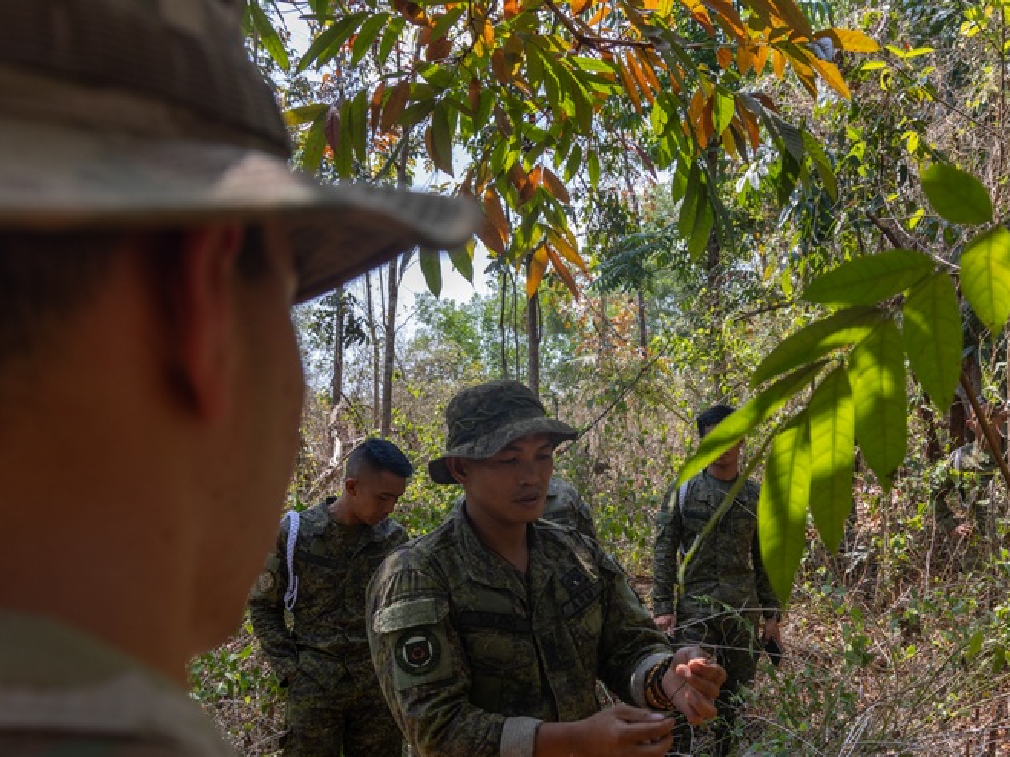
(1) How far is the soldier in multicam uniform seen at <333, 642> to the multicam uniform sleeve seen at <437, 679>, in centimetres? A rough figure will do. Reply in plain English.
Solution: The real-world distance between the soldier in multicam uniform seen at <333, 642> and the multicam uniform sleeve seen at <437, 679> is approximately 143 cm.
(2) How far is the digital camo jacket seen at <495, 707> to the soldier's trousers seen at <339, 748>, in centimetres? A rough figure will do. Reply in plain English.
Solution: The real-world distance between the digital camo jacket seen at <495, 707> and the soldier's trousers seen at <339, 748> is approximately 147 cm.
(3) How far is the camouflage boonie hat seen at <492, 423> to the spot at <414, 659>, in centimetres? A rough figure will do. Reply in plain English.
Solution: The real-world distance between the camouflage boonie hat seen at <492, 423> and the spot at <414, 659> is approximately 46 cm.
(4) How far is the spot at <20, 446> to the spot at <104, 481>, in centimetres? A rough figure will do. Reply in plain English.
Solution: The real-world distance between the spot at <20, 446> and the spot at <104, 481> is approximately 6 cm.
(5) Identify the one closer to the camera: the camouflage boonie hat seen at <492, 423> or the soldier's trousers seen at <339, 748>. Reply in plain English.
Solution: Of the camouflage boonie hat seen at <492, 423> and the soldier's trousers seen at <339, 748>, the lower depth value goes to the camouflage boonie hat.
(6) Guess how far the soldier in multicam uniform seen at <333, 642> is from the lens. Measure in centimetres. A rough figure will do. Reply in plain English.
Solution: Looking through the camera, the soldier in multicam uniform seen at <333, 642> is about 357 cm away.
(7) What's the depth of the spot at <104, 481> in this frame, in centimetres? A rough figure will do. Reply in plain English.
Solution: The camera sees the spot at <104, 481> at a depth of 97 cm.
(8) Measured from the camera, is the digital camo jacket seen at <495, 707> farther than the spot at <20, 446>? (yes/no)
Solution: Yes.
